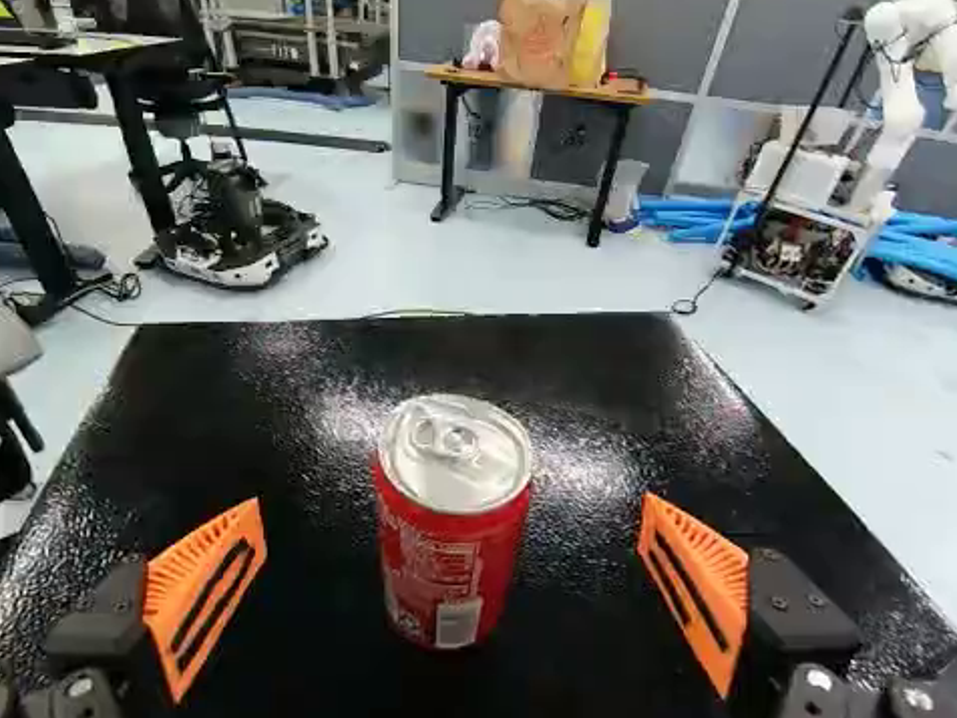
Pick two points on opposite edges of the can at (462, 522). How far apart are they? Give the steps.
Physical size ≈ 5.5 cm
Endpoints: (376, 522), (525, 522)
Size in pixels = 525 − 376 = 149 px
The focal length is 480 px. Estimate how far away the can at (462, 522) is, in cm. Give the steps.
Distance = focal length × physical size ÷ size in pixels = 480 × 5.5 ÷ 149 = 17.7 cm
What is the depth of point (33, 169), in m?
2.900
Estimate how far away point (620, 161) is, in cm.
274.1
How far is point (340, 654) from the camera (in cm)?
20.8
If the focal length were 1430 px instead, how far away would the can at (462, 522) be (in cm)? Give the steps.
Distance = focal length × physical size ÷ size in pixels = 1430 × 5.5 ÷ 149 = 52.8 cm
